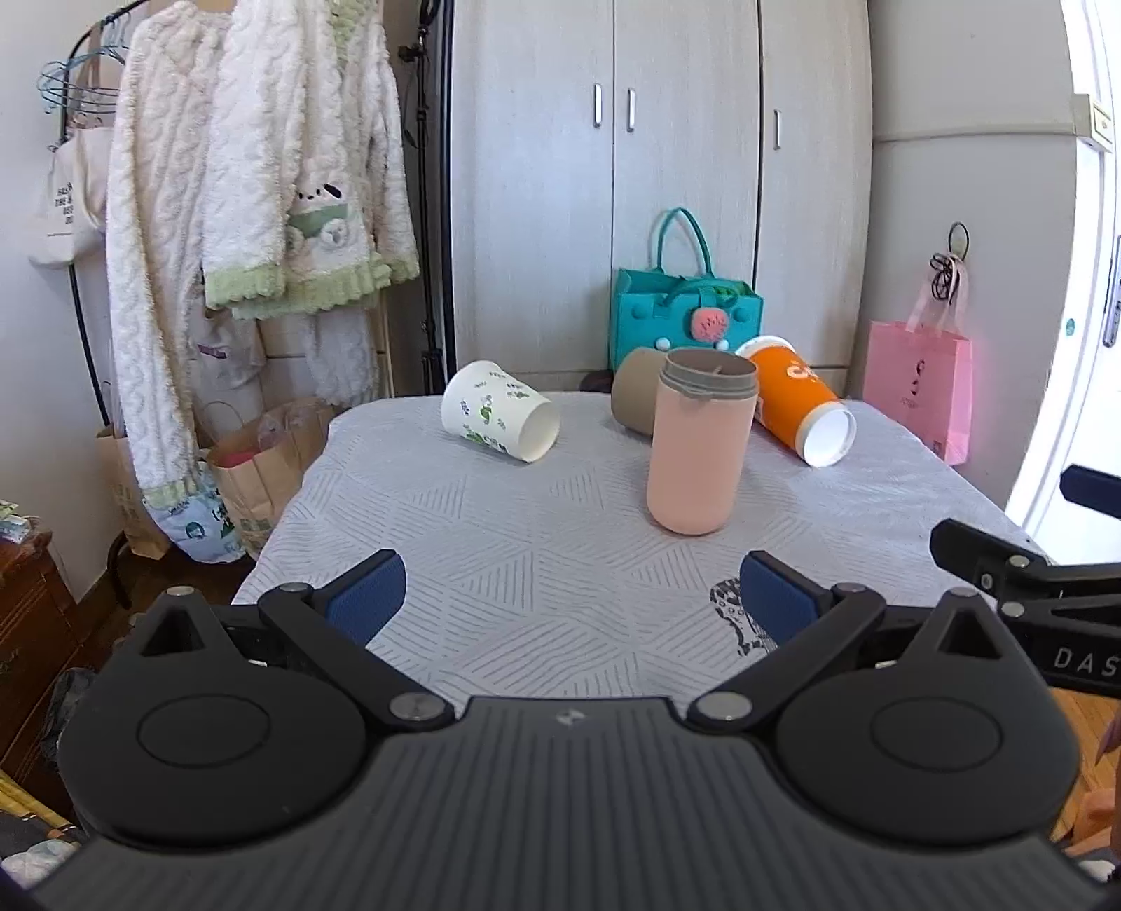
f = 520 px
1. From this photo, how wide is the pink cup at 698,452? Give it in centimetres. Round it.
6 centimetres
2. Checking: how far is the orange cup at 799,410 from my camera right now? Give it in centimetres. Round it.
42 centimetres
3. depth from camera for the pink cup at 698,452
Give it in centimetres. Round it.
31 centimetres
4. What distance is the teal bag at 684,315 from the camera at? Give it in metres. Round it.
0.95 metres
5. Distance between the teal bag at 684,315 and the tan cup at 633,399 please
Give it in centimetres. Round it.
56 centimetres
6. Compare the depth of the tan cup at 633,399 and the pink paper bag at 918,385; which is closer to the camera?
the tan cup
